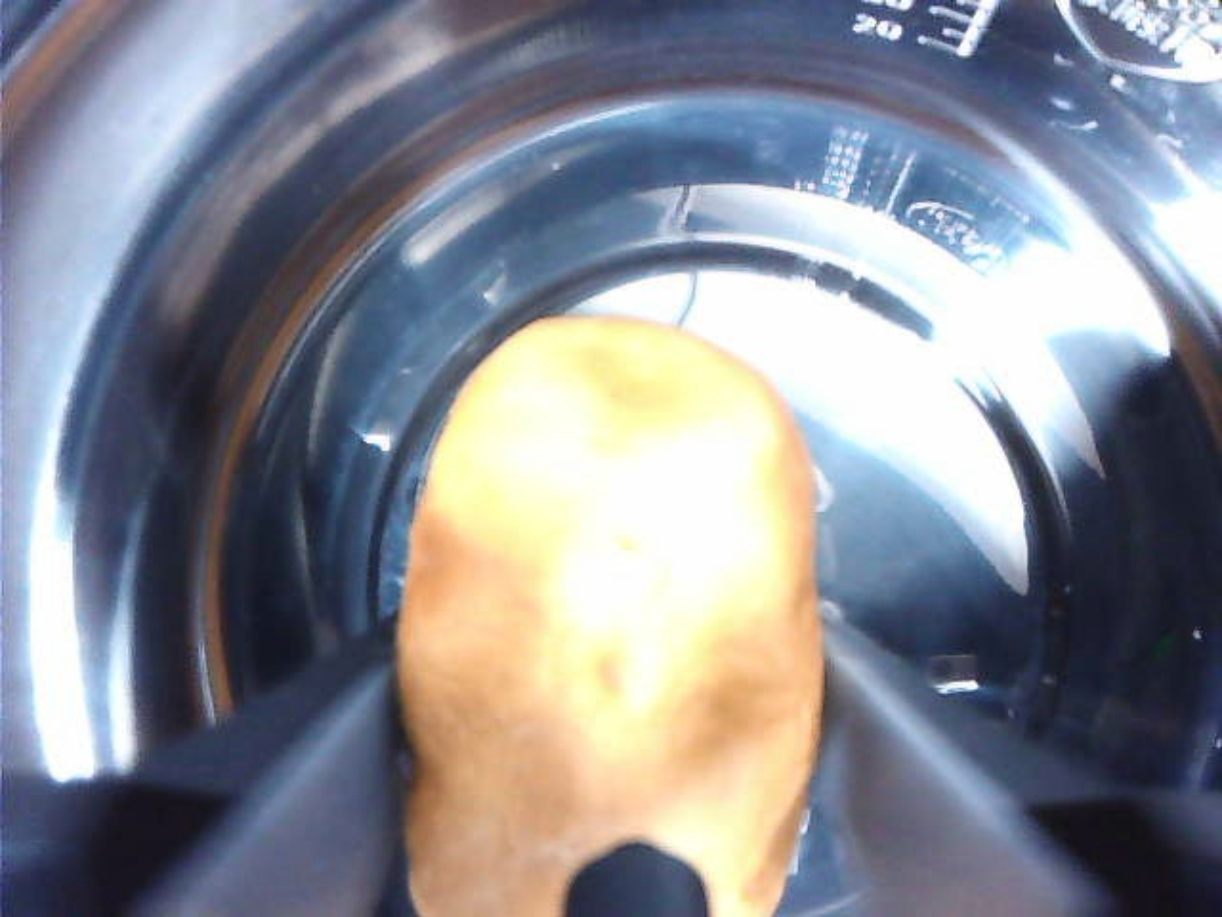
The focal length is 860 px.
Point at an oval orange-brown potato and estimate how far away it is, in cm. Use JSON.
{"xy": [613, 654], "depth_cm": 8.6}
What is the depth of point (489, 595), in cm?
9.0
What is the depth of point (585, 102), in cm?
14.5
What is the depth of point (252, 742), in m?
0.09
